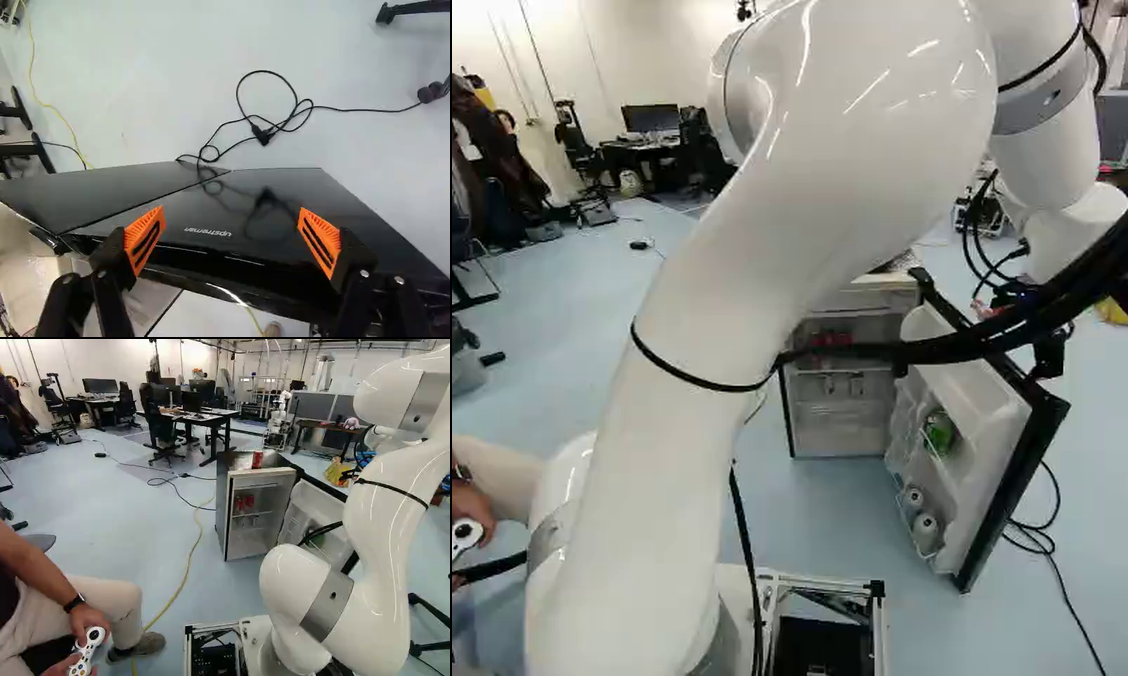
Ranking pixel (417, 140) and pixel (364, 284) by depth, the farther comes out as pixel (417, 140).
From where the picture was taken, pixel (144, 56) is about 1.100 m away.
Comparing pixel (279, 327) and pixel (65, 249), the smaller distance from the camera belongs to pixel (65, 249).
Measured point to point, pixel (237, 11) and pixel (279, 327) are 1.831 m apart.
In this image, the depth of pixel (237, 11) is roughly 0.862 m.
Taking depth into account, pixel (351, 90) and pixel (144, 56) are 1.237 m apart.
